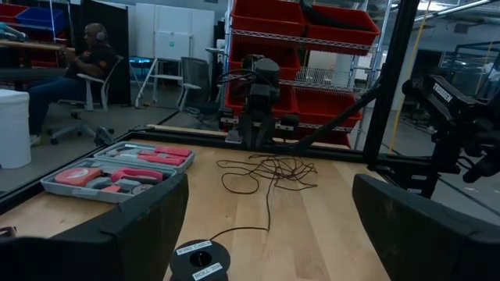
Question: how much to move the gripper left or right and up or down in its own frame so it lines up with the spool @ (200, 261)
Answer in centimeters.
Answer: The in-plane displacement from the gripper axis to the spool @ (200, 261) amounts to 6.9 centimeters to the left and 17.0 centimeters down.

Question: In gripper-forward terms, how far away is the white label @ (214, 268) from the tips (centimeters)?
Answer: 11.6 centimeters in the pointing direction.

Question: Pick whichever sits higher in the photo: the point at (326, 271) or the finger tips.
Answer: The finger tips are higher in the photo.

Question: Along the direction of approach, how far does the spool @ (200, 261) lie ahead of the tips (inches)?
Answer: Something like 5.0 inches.

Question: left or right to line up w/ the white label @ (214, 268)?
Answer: Looks like left.

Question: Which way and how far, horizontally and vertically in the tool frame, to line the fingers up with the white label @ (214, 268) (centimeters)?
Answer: Move the gripper 5.1 centimeters to the left and 16.9 centimeters down.

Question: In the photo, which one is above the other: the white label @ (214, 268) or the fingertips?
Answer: In the photo, the fingertips are above the white label @ (214, 268).

